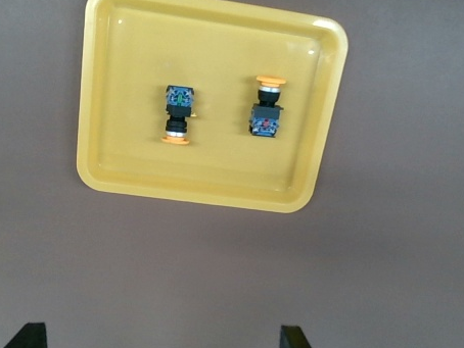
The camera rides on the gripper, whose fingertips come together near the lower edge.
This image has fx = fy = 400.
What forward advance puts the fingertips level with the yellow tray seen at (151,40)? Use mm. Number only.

384

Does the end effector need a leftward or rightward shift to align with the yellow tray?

left

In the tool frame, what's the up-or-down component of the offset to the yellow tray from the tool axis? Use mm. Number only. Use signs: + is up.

215

